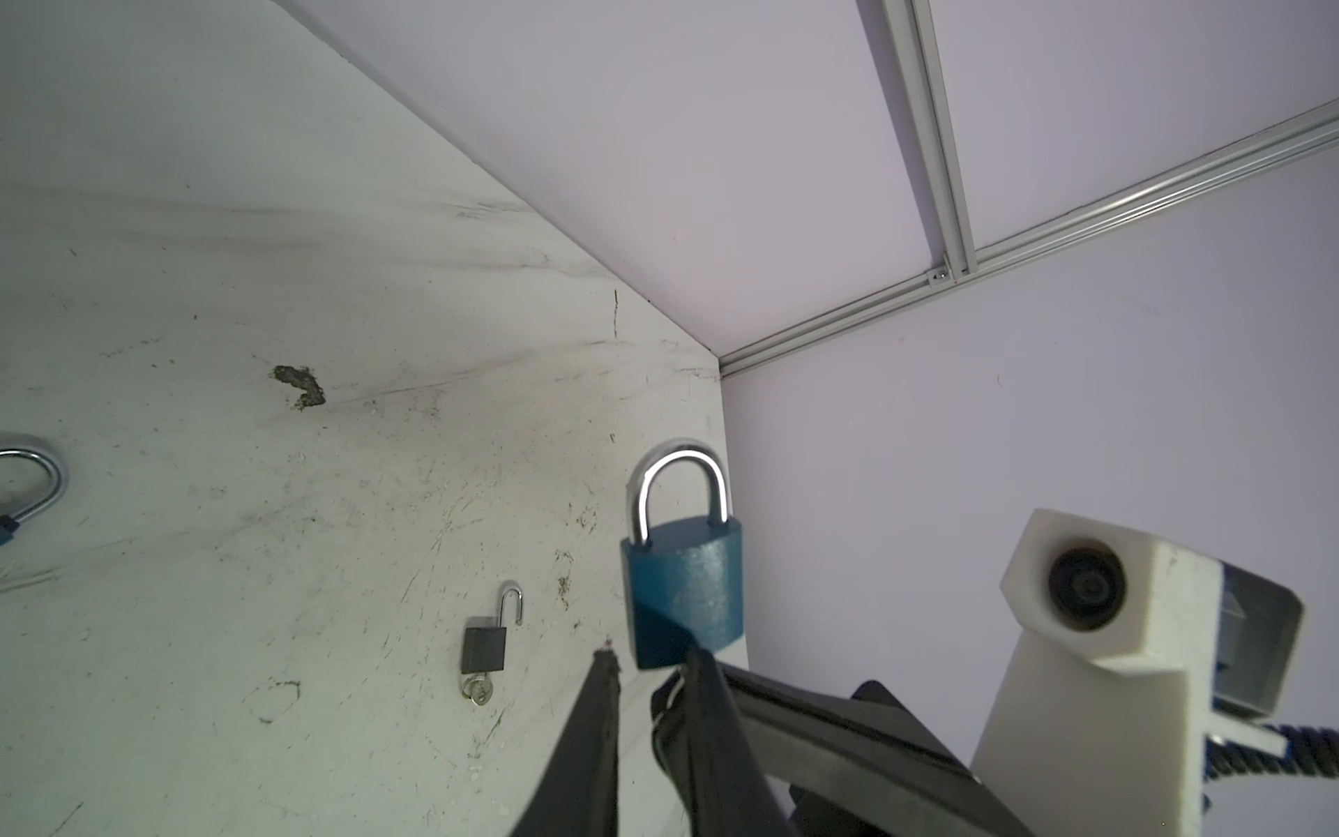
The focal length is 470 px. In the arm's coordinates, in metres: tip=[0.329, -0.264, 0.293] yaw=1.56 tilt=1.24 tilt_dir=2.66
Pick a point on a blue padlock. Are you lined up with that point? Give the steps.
Blue padlock: pixel (681, 556)
Going straight down, the gripper lands at: (211, 706)
Gap right in the picture ≈ -0.009 m (measured in the arm's xy plane; from this camera angle, the point appears right of the landing spot)
Gap up in the picture ≈ 0.020 m
Picture right, in the arm's axes = (cos(yaw), sin(yaw)) = (cos(1.56), sin(1.56)) = (0.011, 1.000)
Picture up, in the arm's axes = (-sin(yaw), cos(yaw)) = (-1.000, 0.011)
Move = gap right * picture right + gap up * picture up = -0.009 * (0.011, 1.000) + 0.020 * (-1.000, 0.011) = (-0.020, -0.009) m
New position = tip + move = (0.329, -0.264) + (-0.020, -0.009) = (0.309, -0.273) m
Length of the move = sqrt((-0.020)^2 + (-0.009)^2) = 0.022 m
Lined up (within 0.02 m)? 0.022 >= 0.02, so no
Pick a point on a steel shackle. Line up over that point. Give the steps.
Steel shackle: pixel (639, 533)
Going straight down, the gripper lands at: (211, 706)
Gap right in the picture ≈ -0.014 m (measured in the arm's xy plane; from this camera angle, the point appears right of the landing spot)
Gap up in the picture ≈ 0.024 m
Picture right, in the arm's axes = (cos(yaw), sin(yaw)) = (cos(1.56), sin(1.56)) = (0.011, 1.000)
Picture up, in the arm's axes = (-sin(yaw), cos(yaw)) = (-1.000, 0.011)
Move = gap right * picture right + gap up * picture up = -0.014 * (0.011, 1.000) + 0.024 * (-1.000, 0.011) = (-0.024, -0.014) m
New position = tip + move = (0.329, -0.264) + (-0.024, -0.014) = (0.305, -0.278) m
Length of the move = sqrt((-0.024)^2 + (-0.014)^2) = 0.028 m
Lined up before the move (within 0.02 m)? 0.028 >= 0.02, so no
